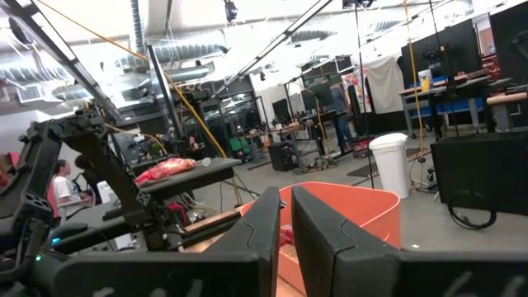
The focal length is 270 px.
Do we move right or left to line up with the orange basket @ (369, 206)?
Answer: right
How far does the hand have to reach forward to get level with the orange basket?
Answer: 0.290 m
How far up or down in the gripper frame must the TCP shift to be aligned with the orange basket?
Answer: 0.191 m down
